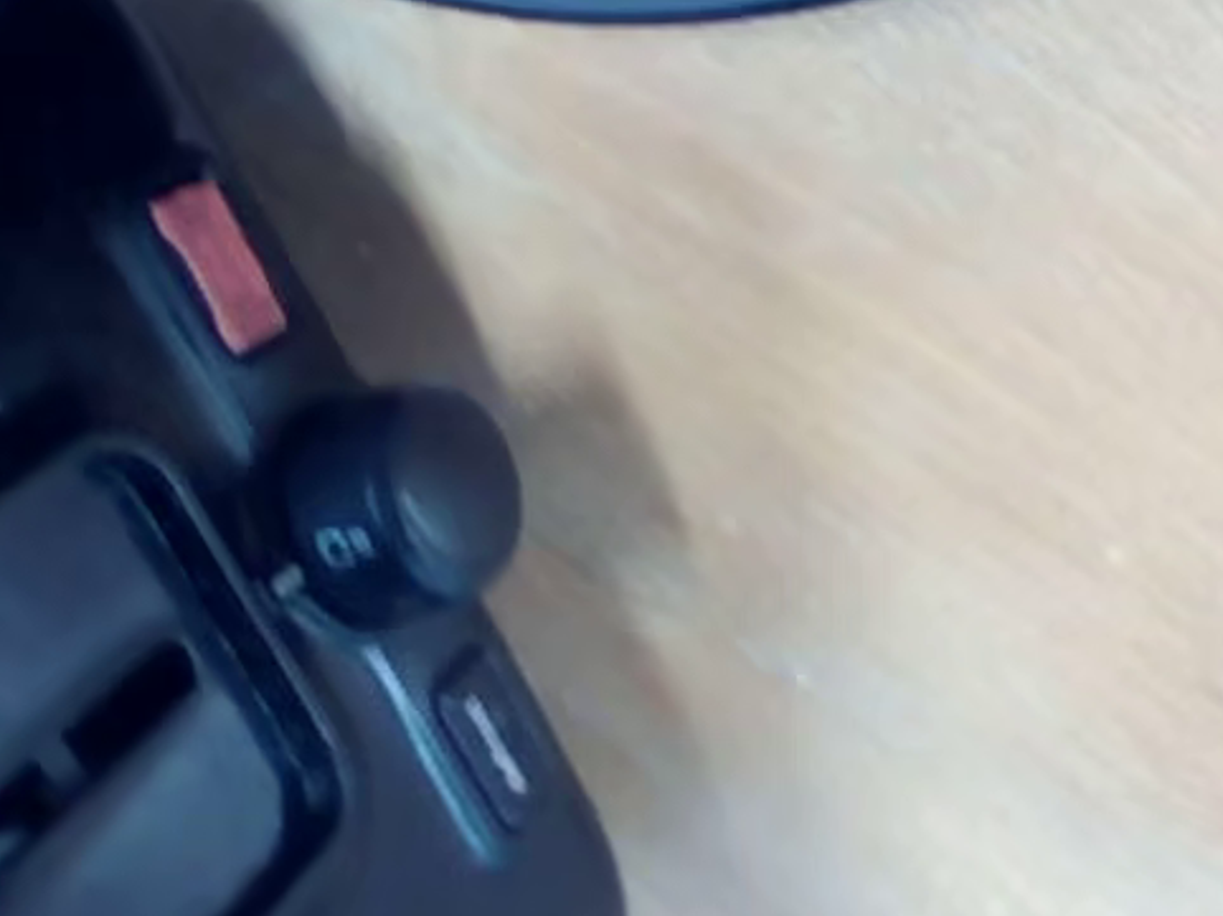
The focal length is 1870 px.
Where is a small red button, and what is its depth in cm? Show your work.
Position in the image: (222, 270)
Edges: (175, 188), (267, 344)
Size in the image = √((267 − 175)² + (344 − 188)²) = 181 px
True size ≈ 2.7 cm
Depth = focal length × true size / size in the image = 1870 × 2.7 / 181 = 27.9 cm
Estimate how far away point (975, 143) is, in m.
0.281
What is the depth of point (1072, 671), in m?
0.316
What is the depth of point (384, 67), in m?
0.322
